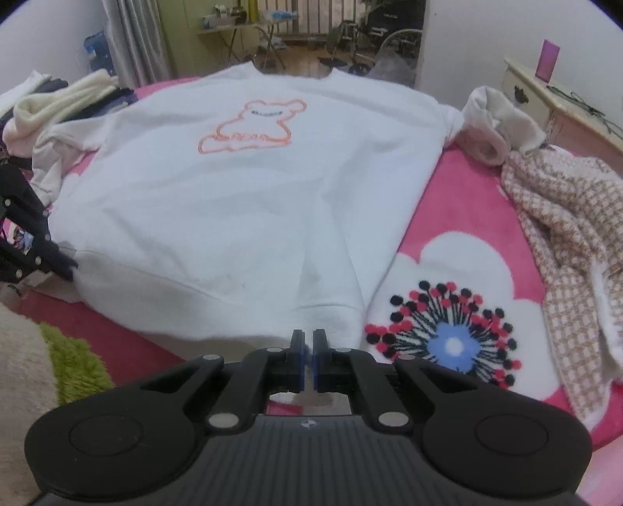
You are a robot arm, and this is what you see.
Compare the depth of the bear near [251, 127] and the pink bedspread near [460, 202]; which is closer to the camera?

pink bedspread

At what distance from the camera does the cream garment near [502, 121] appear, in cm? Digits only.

26.1

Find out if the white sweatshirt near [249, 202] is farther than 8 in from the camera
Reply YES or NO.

YES

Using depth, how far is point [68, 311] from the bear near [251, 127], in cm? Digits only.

32.0

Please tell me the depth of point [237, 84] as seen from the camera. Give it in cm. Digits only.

44.3

